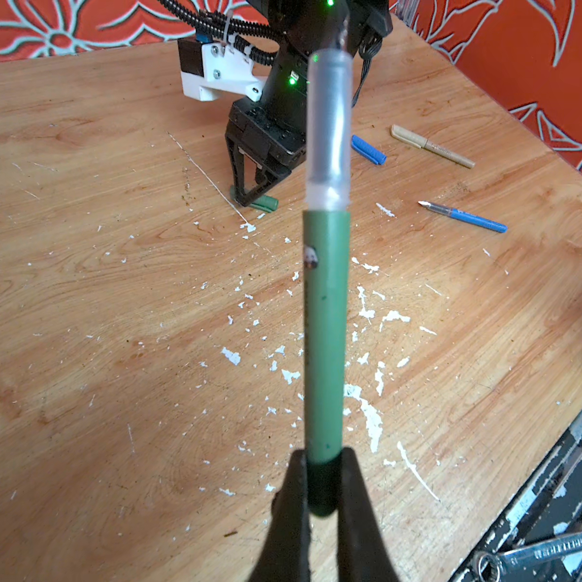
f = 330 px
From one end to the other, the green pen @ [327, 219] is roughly 11.0cm.
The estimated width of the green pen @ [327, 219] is 1.1cm.
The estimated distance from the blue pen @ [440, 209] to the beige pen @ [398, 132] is 14.4cm.
